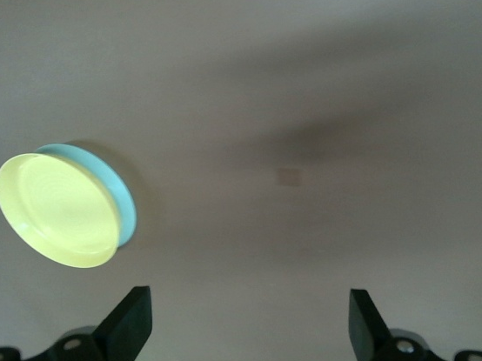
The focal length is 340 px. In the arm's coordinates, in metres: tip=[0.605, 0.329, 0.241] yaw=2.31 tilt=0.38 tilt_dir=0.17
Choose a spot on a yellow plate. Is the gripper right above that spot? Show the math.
Yellow plate: at (55, 209)
Spot straight below the gripper: (309, 135)
Gap right in the picture ≈ -0.365 m
Gap up in the picture ≈ -0.130 m
Picture right, in the arm's axes = (cos(yaw), sin(yaw)) = (cos(2.31), sin(2.31)) = (-0.674, 0.739)
Picture up, in the arm's axes = (-sin(yaw), cos(yaw)) = (-0.739, -0.674)
Move = gap right × picture right + gap up × picture up = -0.365 × (-0.674, 0.739) + (-0.130) × (-0.739, -0.674) = (0.342, -0.182) m
Target = tip + move = (0.605, 0.329) + (0.342, -0.182) = (0.947, 0.147) m
Distance to move = √(0.342² + (-0.182)²) = 0.387 m
Lined up (within 0.02 m)? 0.387 ≥ 0.02, so no
